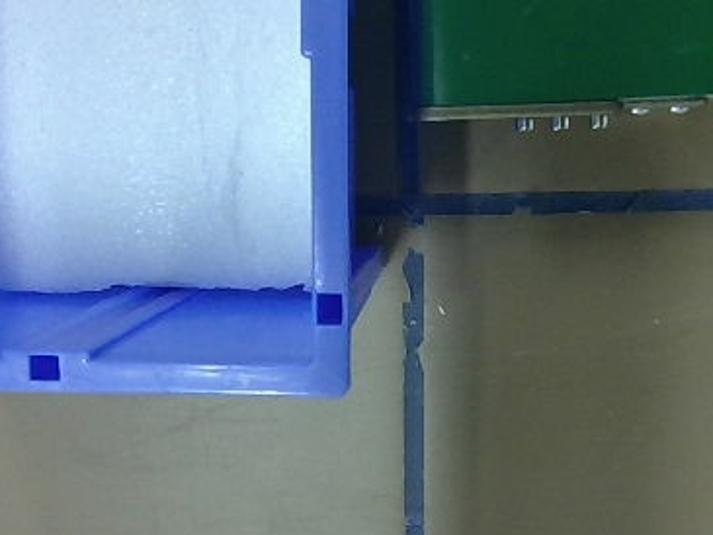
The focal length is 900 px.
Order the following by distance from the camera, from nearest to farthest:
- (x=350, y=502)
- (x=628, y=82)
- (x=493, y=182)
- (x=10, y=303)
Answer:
(x=628, y=82), (x=10, y=303), (x=493, y=182), (x=350, y=502)

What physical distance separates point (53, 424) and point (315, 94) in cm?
25.6

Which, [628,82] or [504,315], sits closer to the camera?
[628,82]

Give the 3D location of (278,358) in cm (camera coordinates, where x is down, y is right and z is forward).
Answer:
(3.1, -2.6, 30.8)

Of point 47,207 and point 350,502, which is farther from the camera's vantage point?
point 350,502

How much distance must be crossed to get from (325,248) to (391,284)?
0.141 meters

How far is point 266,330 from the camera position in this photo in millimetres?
344

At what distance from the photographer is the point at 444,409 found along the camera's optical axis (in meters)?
0.435

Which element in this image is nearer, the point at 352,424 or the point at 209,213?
the point at 209,213

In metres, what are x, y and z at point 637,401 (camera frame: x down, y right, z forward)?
(0.064, 0.135, 0.425)

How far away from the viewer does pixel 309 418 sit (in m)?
0.443

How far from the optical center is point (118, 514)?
0.460 metres

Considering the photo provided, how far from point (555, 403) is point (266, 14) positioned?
22.2cm

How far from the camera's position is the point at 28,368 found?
1.001ft

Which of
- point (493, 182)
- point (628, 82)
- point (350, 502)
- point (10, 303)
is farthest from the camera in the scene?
point (350, 502)

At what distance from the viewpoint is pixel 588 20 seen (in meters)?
0.336

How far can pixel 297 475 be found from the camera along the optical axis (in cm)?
44.7

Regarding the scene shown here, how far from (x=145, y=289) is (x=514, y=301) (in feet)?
0.556

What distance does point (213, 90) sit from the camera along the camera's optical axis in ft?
1.289

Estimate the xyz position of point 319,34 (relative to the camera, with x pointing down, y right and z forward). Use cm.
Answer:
(-7.3, -1.1, 28.5)

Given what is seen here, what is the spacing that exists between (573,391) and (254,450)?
0.158m

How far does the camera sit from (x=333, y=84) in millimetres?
284

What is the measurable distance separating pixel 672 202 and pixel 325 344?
0.202 m
